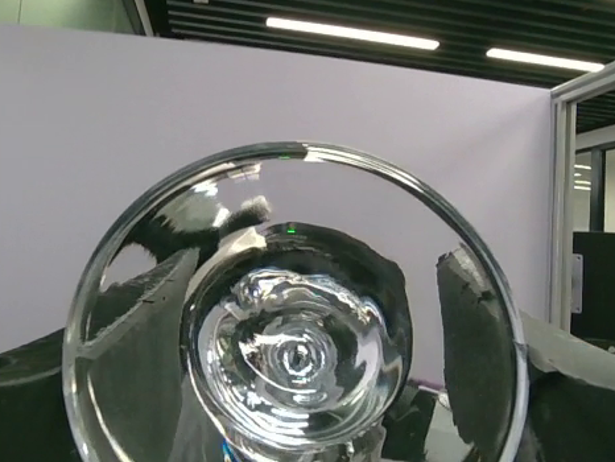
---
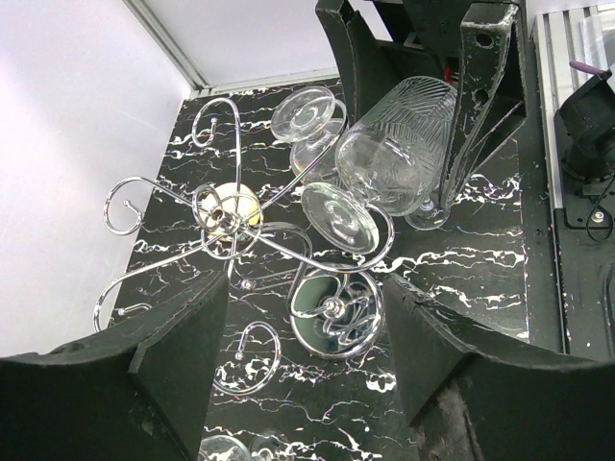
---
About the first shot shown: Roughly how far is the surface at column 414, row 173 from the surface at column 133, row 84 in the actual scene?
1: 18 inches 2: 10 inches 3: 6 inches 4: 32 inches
1: 18 inches

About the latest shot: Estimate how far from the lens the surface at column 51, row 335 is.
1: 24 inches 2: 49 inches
1: 24 inches

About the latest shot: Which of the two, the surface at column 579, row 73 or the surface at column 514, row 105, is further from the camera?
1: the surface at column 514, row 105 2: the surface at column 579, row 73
2: the surface at column 579, row 73

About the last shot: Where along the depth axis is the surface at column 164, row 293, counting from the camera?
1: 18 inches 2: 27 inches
2: 27 inches

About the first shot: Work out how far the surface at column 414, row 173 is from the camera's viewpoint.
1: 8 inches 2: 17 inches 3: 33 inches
3: 33 inches

